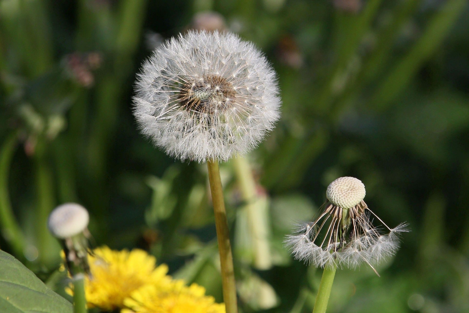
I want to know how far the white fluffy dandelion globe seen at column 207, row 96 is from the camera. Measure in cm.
19.8 centimeters
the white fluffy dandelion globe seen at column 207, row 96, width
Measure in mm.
44 millimeters
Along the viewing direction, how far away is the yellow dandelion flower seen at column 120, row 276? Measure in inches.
9.3 inches
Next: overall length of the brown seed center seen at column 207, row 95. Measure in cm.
1.7 centimeters
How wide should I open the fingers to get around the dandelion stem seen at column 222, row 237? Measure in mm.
4 millimeters
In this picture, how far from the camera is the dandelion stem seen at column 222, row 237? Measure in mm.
189 millimeters
